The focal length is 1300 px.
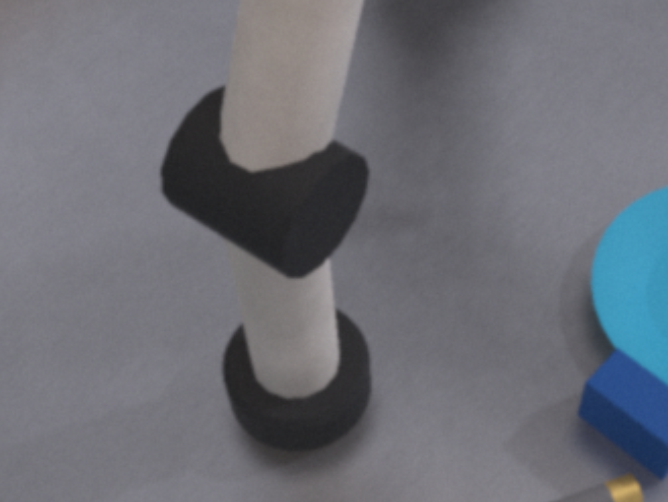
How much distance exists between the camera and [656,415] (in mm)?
663

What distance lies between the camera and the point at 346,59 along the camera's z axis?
1.694 feet

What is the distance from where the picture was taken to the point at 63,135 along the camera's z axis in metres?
0.834

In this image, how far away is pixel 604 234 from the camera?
0.753 m

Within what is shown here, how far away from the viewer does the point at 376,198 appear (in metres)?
0.796

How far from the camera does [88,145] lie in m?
0.828
